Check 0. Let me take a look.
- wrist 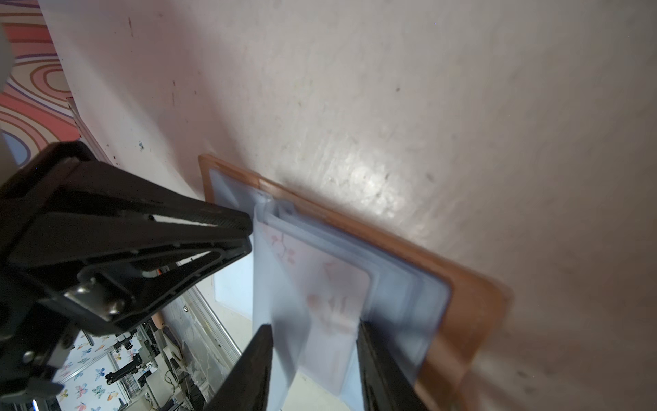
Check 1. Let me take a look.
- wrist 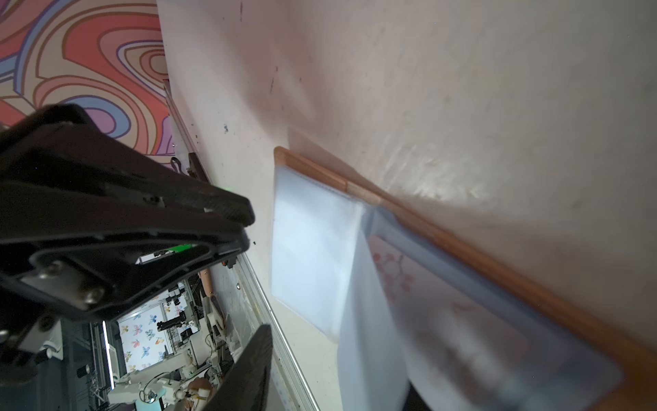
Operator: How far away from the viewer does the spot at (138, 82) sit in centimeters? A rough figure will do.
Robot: ~48 cm.
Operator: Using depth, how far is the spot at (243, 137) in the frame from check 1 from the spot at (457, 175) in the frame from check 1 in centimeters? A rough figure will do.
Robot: ~18 cm.
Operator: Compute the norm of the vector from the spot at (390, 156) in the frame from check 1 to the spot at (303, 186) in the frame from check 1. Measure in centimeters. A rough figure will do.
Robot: ~6 cm.
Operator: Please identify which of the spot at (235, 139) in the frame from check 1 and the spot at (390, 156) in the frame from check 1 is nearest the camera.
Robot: The spot at (390, 156) in the frame from check 1.
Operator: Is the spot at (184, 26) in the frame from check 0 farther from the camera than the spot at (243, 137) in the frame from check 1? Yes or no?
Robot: No.
